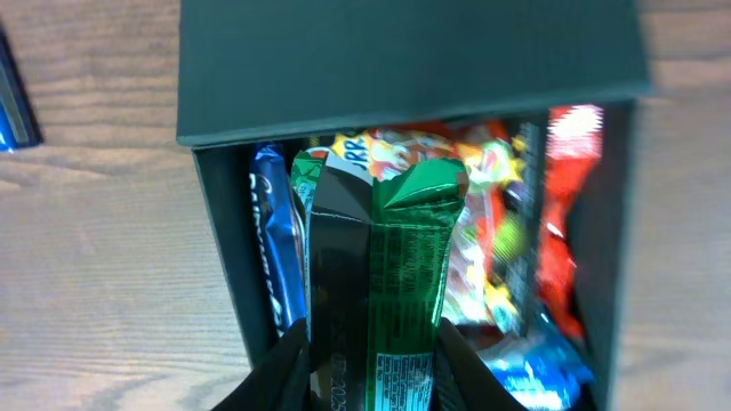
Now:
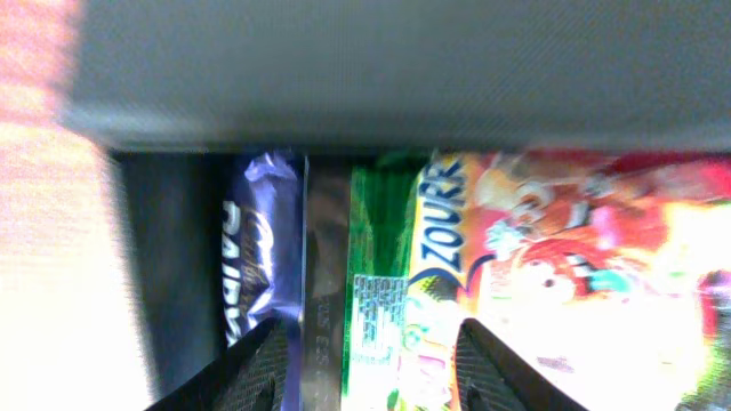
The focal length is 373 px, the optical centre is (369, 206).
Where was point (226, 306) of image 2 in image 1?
[256, 228]
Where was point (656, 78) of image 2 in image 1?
[407, 89]
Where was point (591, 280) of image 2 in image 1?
hidden
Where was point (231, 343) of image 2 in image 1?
[262, 249]
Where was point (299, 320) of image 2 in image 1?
[292, 231]
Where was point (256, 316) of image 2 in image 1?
[268, 229]
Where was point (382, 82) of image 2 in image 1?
[291, 110]
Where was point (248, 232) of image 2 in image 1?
[260, 186]
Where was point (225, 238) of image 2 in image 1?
[251, 192]
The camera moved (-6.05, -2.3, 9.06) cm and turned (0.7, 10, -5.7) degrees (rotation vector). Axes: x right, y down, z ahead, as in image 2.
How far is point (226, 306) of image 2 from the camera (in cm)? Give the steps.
In image 1: (256, 228)
Lens distortion: small
Without the rotation = (256, 228) rotated by (-0.7, -10, 5.7) degrees = (178, 219)
Shift in y = 219 - 306 = -87 px
Pixels from centre = 219 - 206 = 13 px
Depth = (focal length * move down - pixels from centre * move ahead) / shift = (373 * (-2.3) - 13 * 9.06) / (-87) = (-857.9 - 117.78) / (-87) = -975.68 / (-87) = 11.2 cm
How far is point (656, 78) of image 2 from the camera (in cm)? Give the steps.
In image 1: (407, 89)
Lens distortion: small
Without the rotation = (407, 89) rotated by (-0.7, -10, 5.7) degrees = (353, 96)
Shift in x = 353 - 656 = -303 px
Pixels from centre = 353 - 369 = -16 px
Depth = (focal length * move right - pixels from centre * move ahead) / shift = (373 * (-6.05) - (-16) * 9.06) / (-303) = (-2256.65 - (-144.96)) / (-303) = -2111.69 / (-303) = 7.0 cm
